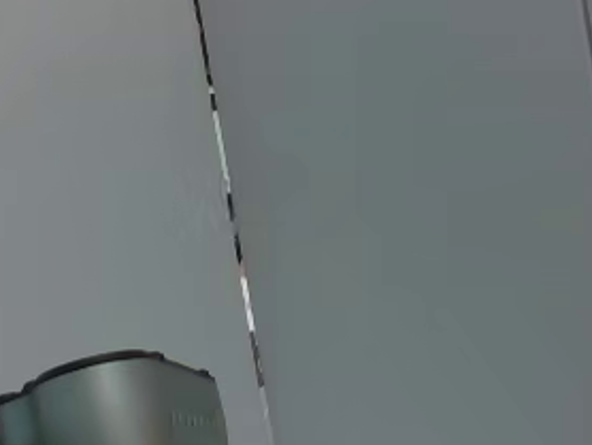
- The point at (88, 203) or the point at (524, 239): which one is farther away from the camera?
= point at (88, 203)
- What's the distance to the point at (544, 365) from the camera position? Measure in centimetres.
= 71.0
- Looking at this photo, what's the depth of the point at (237, 279)? Measure in centimetres.
= 98.3
- Determine whether the point at (22, 90) is positioned farther from the camera than the point at (465, 43). (Y/N)
= Y
- How far does the point at (22, 90) sit from the point at (237, 279)? Measure in centimetres.
= 21.1
